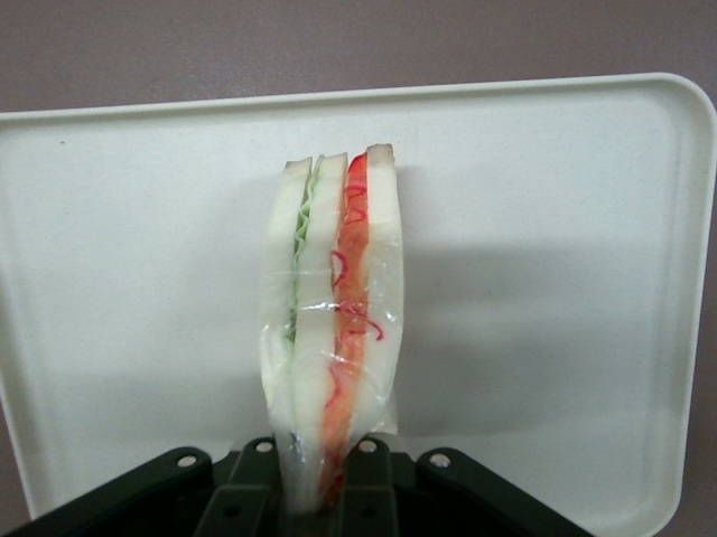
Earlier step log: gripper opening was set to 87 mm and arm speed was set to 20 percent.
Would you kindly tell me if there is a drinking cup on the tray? No, there is no drinking cup on the tray.
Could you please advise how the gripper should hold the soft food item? Gently, without squeezing it.
Looking at this photo, what's the depth of the sandwich @ <332, 348>? approx. 13.0 cm
Please estimate how far the sandwich @ <332, 348> lies from pixel <109, 384>. approx. 18.2 cm
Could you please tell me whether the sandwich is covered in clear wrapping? Yes, the sandwich is covered in clear wrapping.
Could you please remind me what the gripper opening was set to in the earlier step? The gripper opening was set to 87 mm.
